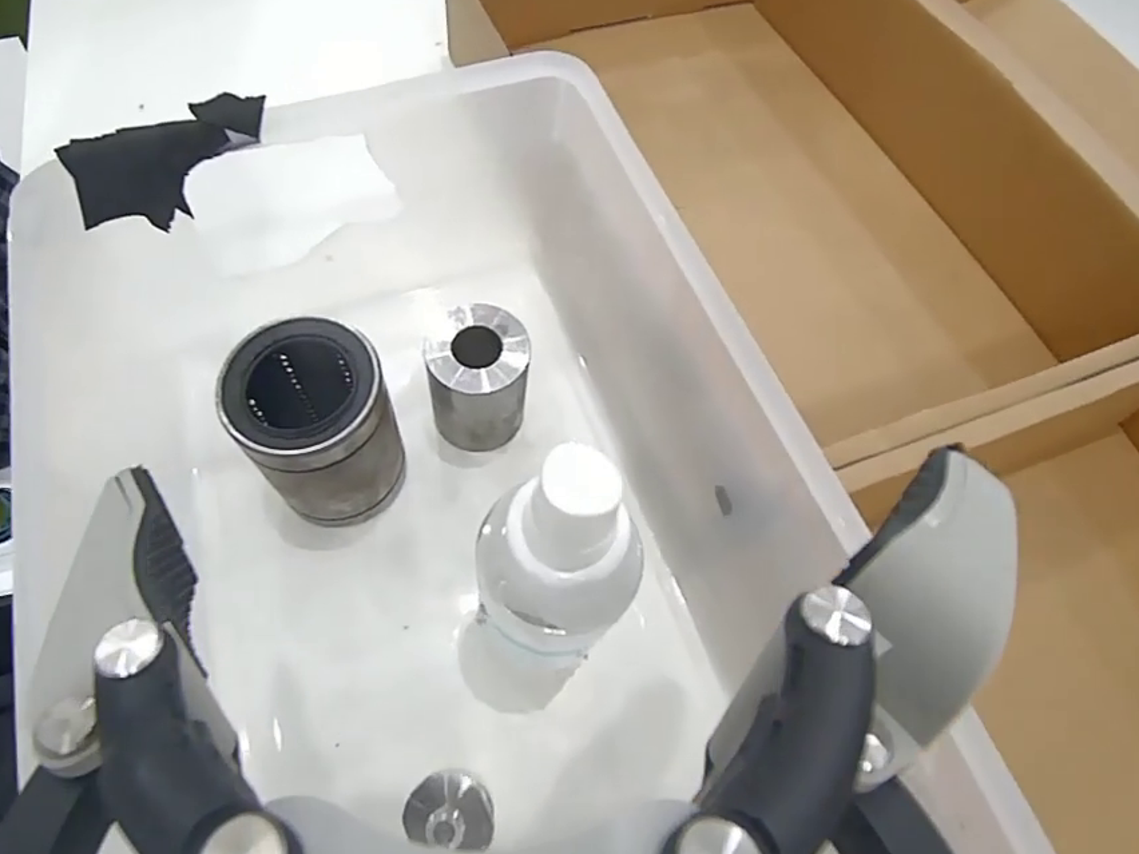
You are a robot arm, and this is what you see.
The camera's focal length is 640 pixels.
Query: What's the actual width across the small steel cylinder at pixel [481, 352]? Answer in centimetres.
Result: roughly 3.3 cm
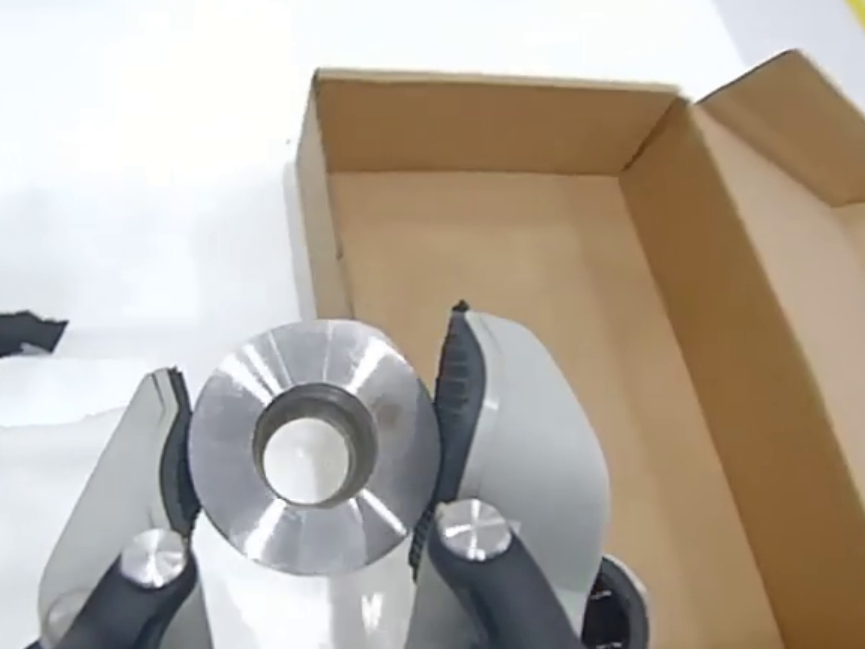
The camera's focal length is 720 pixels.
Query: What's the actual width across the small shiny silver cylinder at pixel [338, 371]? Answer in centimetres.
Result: roughly 3.8 cm
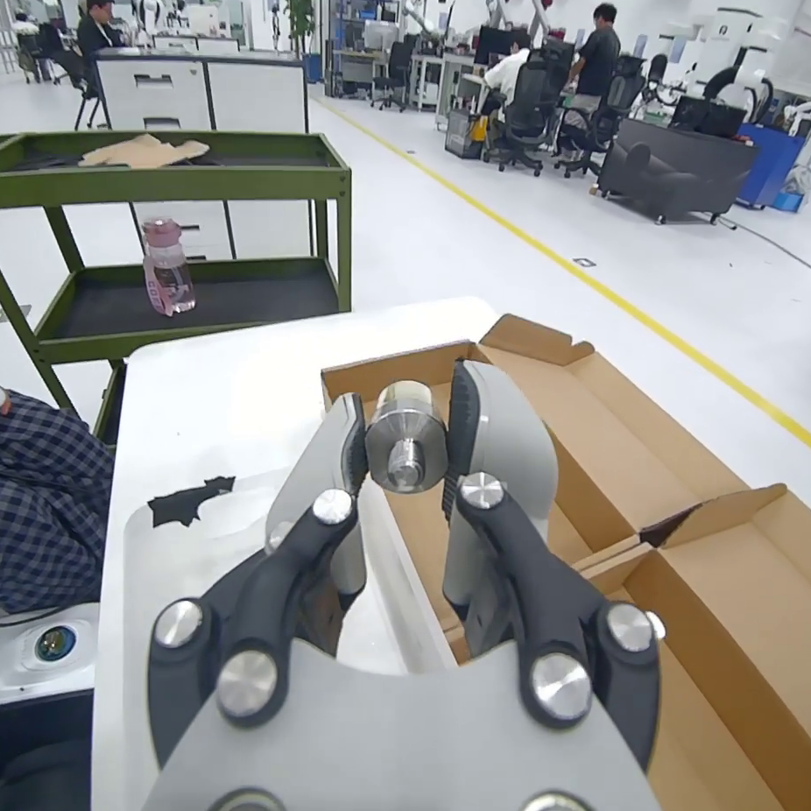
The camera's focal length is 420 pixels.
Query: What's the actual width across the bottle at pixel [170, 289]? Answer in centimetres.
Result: roughly 9.1 cm
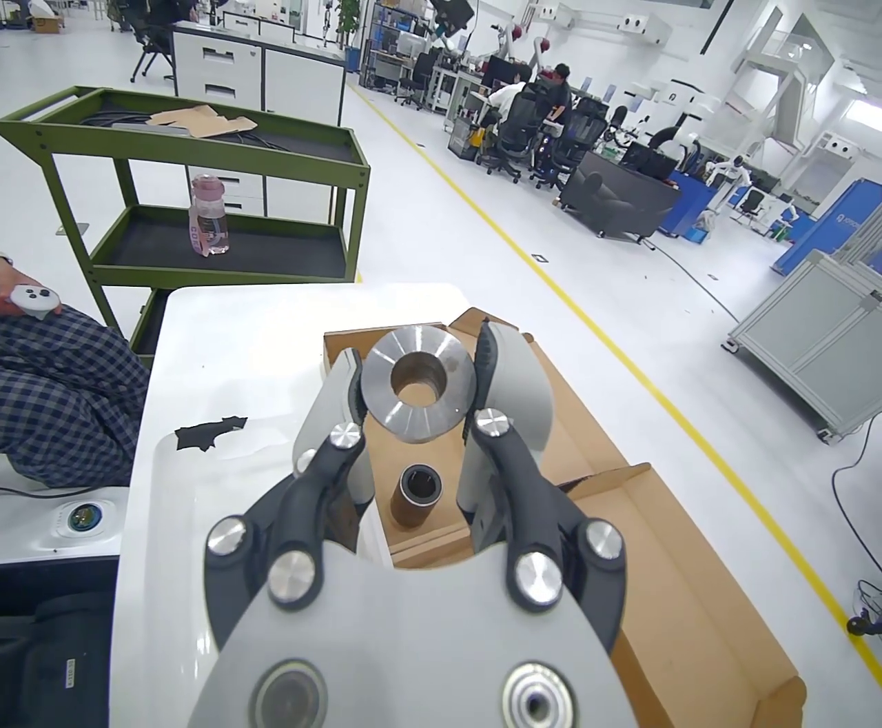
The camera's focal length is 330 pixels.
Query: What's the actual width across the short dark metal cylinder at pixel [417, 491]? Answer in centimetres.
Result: roughly 4.7 cm
